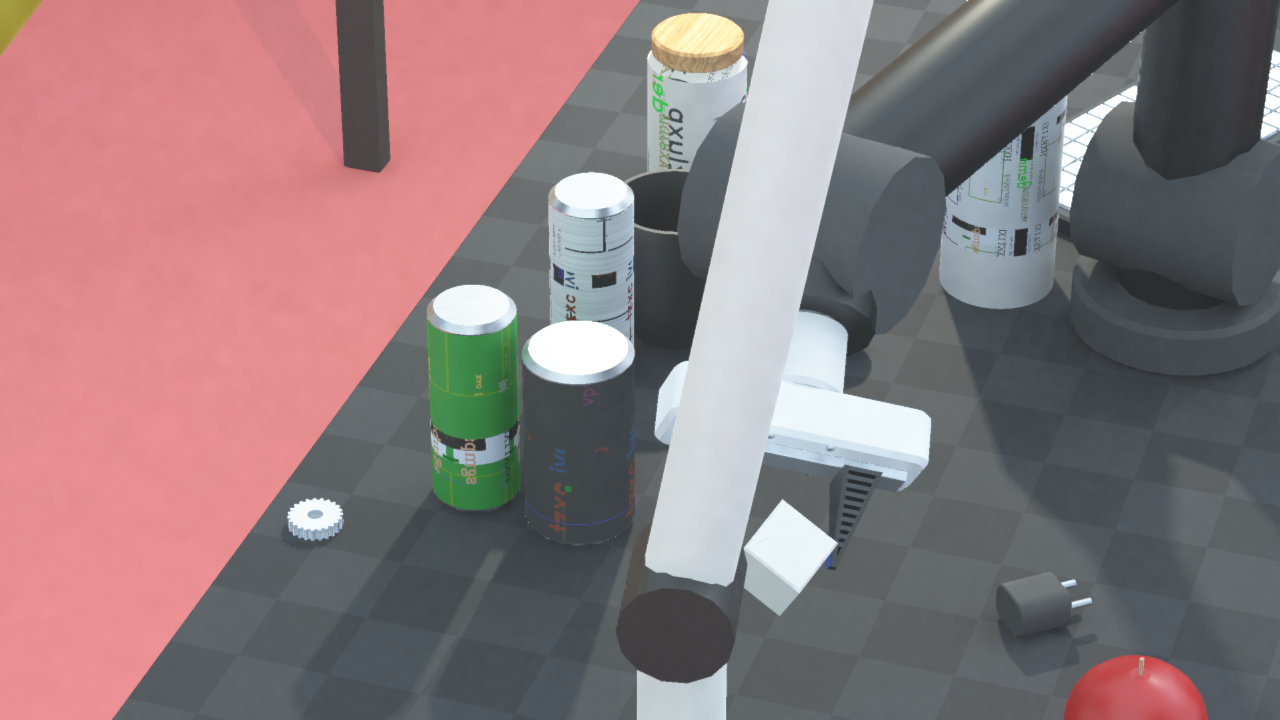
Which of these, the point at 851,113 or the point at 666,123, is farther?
the point at 666,123

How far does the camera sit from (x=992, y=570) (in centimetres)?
208.7

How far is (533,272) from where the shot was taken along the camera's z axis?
7.770 feet

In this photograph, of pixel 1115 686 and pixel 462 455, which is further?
pixel 462 455

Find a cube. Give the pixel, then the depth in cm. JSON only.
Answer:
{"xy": [784, 557], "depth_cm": 188.1}

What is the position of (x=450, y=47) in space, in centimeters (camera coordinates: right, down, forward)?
(-24.9, -41.0, 464.2)

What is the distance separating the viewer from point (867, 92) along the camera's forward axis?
6.583 feet

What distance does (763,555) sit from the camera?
1.878 meters

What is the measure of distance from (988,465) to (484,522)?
0.314 metres

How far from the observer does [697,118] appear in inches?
94.69

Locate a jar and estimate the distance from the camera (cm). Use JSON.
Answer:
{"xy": [691, 84], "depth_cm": 239.1}

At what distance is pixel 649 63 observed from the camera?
241.2 cm

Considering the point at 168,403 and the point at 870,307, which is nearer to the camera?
the point at 870,307

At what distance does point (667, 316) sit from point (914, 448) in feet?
1.246

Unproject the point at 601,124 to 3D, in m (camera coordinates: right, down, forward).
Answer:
(-0.028, -0.169, 2.538)

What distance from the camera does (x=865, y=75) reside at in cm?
260.0

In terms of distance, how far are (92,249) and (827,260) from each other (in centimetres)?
240.1

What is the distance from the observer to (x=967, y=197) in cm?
229.5

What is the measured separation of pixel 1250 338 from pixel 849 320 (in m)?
0.411
